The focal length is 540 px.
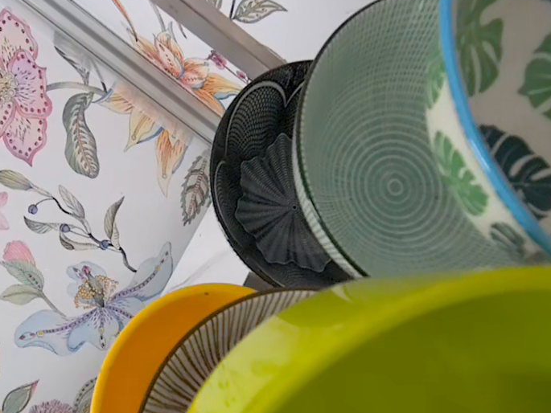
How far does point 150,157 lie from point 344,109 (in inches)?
21.90

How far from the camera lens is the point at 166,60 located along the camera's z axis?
0.696 metres

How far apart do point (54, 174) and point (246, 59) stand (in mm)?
437

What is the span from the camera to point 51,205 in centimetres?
67.4

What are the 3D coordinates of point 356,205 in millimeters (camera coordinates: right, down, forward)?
(28, 0, 221)

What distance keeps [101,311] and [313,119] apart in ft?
1.880

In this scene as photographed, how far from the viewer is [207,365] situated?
0.555 feet

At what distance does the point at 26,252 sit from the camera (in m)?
0.655

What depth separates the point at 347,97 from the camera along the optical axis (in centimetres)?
22.6

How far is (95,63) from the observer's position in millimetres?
713

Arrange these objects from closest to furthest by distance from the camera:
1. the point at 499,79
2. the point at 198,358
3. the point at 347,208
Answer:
the point at 198,358
the point at 499,79
the point at 347,208

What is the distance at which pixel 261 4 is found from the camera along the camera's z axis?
0.534 meters

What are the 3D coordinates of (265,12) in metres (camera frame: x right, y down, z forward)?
(-0.016, -0.169, 0.539)

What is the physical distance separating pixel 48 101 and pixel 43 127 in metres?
0.033

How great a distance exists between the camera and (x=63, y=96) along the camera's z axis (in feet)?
2.264

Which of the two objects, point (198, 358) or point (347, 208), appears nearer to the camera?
point (198, 358)

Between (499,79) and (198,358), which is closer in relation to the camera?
(198,358)

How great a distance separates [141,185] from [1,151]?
0.191m

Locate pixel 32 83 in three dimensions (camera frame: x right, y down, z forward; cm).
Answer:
(-31.9, -15.4, 67.1)

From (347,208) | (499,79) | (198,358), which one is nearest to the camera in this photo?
(198,358)

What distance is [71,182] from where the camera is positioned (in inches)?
27.10

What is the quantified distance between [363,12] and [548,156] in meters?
0.078
